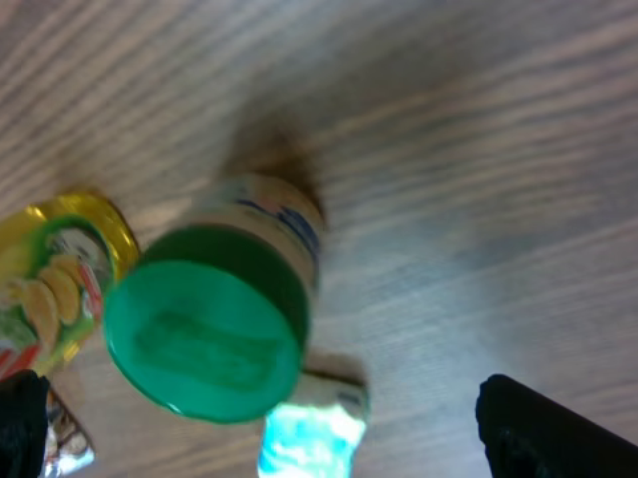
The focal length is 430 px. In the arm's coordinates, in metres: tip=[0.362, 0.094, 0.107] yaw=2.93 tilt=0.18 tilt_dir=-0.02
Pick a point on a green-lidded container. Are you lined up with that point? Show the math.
Green-lidded container: pixel (210, 306)
Spot straight below the gripper: (297, 288)
Error right in the image ~ -0.024 m
Error up in the image ~ -0.002 m
Image right, in the arm's axes = (cos(yaw), sin(yaw)) = (cos(2.93), sin(2.93)) = (-0.978, 0.210)
Image up, in the arm's axes = (-sin(yaw), cos(yaw)) = (-0.210, -0.978)
Move = error right * image right + error up * image up = -0.024 * (-0.978, 0.210) + (-0.002) * (-0.210, -0.978) = (0.024, -0.003) m
New position = tip + move = (0.362, 0.094) + (0.024, -0.003) = (0.386, 0.091) m
Distance to move = sqrt(0.024**2 + (-0.003)**2) = 0.024 m
Lined up (within 0.02 m)? 0.024 >= 0.02, so no
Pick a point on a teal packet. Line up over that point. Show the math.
Teal packet: pixel (317, 424)
Spot straight below the gripper: (297, 288)
Error right in the image ~ 0.006 m
Error up in the image ~ -0.111 m
Image right, in the arm's axes = (cos(yaw), sin(yaw)) = (cos(2.93), sin(2.93)) = (-0.978, 0.210)
Image up, in the arm's axes = (-sin(yaw), cos(yaw)) = (-0.210, -0.978)
Move = error right * image right + error up * image up = 0.006 * (-0.978, 0.210) + (-0.111) * (-0.210, -0.978) = (0.017, 0.110) m
New position = tip + move = (0.362, 0.094) + (0.017, 0.110) = (0.379, 0.204) m
Distance to move = sqrt(0.017**2 + 0.110**2) = 0.111 m
Already lined up (within 0.02 m)? 0.111 >= 0.02, so no
